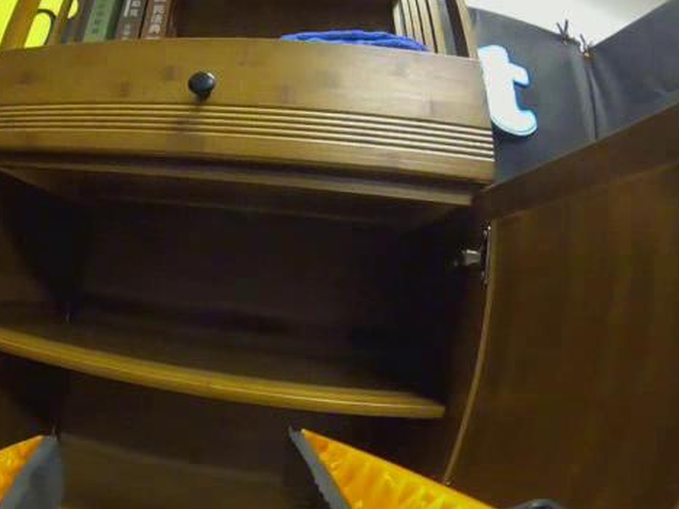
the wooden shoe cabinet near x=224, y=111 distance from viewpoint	42.2 cm.
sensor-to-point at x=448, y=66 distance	45.9 cm.
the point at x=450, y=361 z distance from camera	47.8 cm.
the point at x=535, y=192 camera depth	36.2 cm.
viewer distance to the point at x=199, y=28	85.7 cm.
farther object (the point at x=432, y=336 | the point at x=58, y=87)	The point at x=432, y=336.
